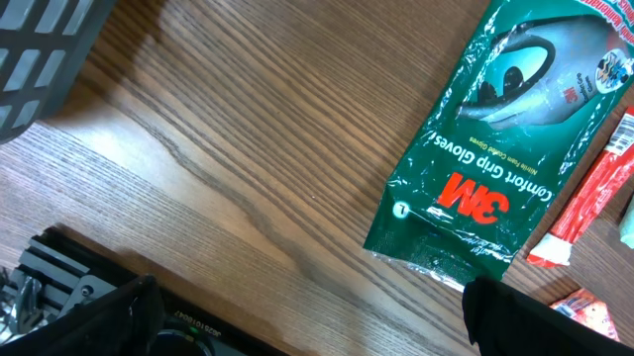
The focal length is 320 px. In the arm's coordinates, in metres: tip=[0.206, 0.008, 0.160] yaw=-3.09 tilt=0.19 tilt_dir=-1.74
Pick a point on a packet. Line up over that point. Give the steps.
Packet: pixel (610, 172)
Where the gripper would land: (307, 163)
Error right in the picture ≈ 0.257 m
Error up in the picture ≈ -0.006 m
Picture right, in the arm's axes = (cos(yaw), sin(yaw)) = (cos(-3.09), sin(-3.09)) = (-0.999, -0.052)
Picture up, in the arm's axes = (-sin(yaw), cos(yaw)) = (0.052, -0.999)
Move = error right × picture right + error up × picture up = 0.257 × (-0.999, -0.052) + (-0.006) × (0.052, -0.999) = (-0.257, -0.007) m
New position = tip + move = (0.206, 0.008) + (-0.257, -0.007) = (-0.051, 0.001) m
Length of the move = √((-0.257)² + (-0.007)²) = 0.257 m
Lined up to begin with (within 0.02 m)? 0.257 ≥ 0.02, so no
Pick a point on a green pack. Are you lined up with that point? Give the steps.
Green pack: pixel (540, 80)
Where the gripper would land: (307, 163)
Error right in the picture ≈ 0.173 m
Error up in the picture ≈ 0.067 m
Picture right, in the arm's axes = (cos(yaw), sin(yaw)) = (cos(-3.09), sin(-3.09)) = (-0.999, -0.052)
Picture up, in the arm's axes = (-sin(yaw), cos(yaw)) = (0.052, -0.999)
Move = error right × picture right + error up × picture up = 0.173 × (-0.999, -0.052) + 0.067 × (0.052, -0.999) = (-0.169, -0.076) m
New position = tip + move = (0.206, 0.008) + (-0.169, -0.076) = (0.037, -0.068) m
Length of the move = √((-0.169)² + (-0.076)²) = 0.185 m
Lined up (within 0.02 m)? 0.185 ≥ 0.02, so no
